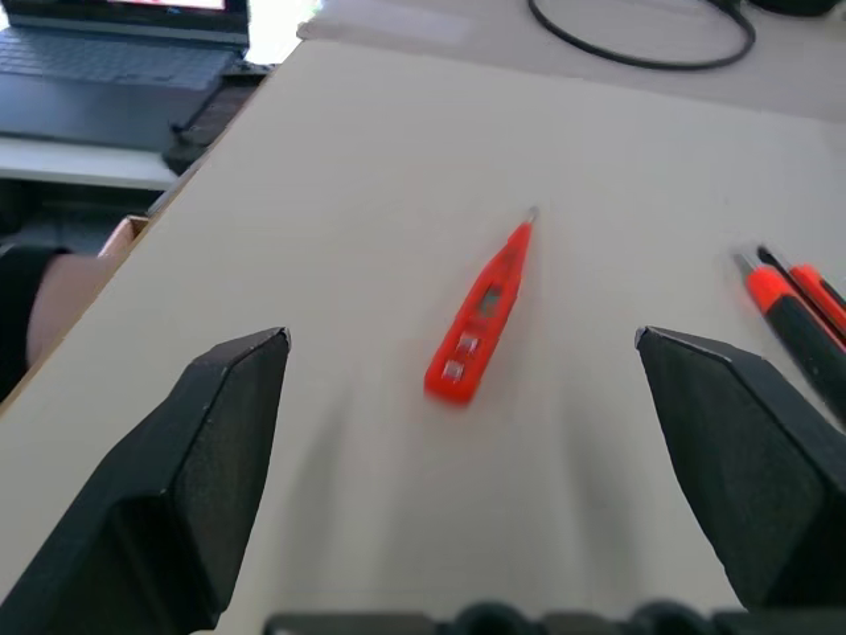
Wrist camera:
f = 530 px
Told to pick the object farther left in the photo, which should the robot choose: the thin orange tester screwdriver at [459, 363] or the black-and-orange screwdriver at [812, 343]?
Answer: The thin orange tester screwdriver.
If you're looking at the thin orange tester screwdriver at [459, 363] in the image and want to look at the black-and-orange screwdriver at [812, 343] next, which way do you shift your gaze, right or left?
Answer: Right.
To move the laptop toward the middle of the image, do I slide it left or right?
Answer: Right.
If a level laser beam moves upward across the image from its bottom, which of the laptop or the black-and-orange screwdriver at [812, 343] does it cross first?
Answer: The black-and-orange screwdriver.
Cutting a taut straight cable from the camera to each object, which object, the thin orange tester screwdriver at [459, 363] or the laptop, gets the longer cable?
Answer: The laptop.
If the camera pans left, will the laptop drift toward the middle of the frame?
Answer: Yes.
